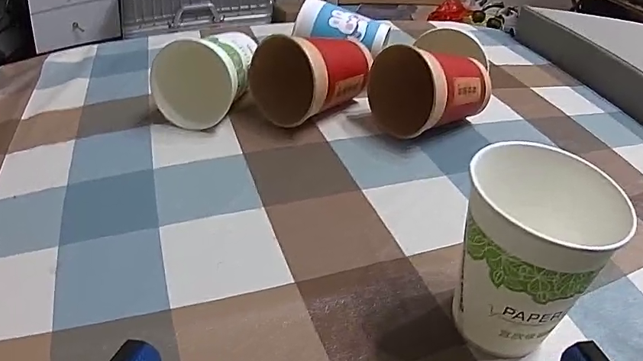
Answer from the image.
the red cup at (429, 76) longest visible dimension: 0.09 meters
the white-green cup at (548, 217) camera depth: 0.20 meters
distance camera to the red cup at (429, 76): 0.33 meters
